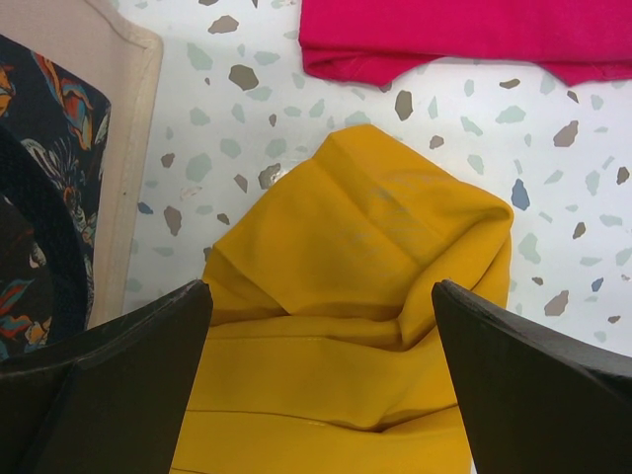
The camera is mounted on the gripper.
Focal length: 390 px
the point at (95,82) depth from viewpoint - 21.9 cm
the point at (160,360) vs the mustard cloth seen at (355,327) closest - The point at (160,360)
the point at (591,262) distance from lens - 27.4 cm
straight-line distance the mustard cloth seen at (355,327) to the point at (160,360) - 13.8 cm
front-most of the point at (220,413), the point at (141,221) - The point at (220,413)
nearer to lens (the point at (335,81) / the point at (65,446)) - The point at (65,446)
